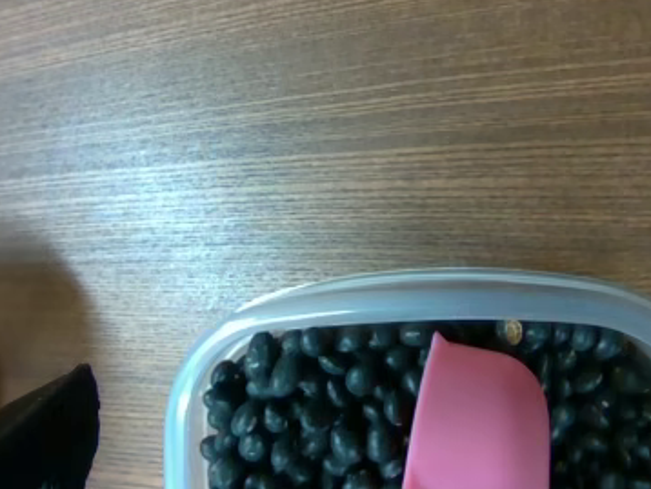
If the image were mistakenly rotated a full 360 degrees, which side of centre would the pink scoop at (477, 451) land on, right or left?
right
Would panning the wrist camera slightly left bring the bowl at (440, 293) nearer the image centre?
no
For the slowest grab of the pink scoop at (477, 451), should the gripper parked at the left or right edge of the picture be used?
left
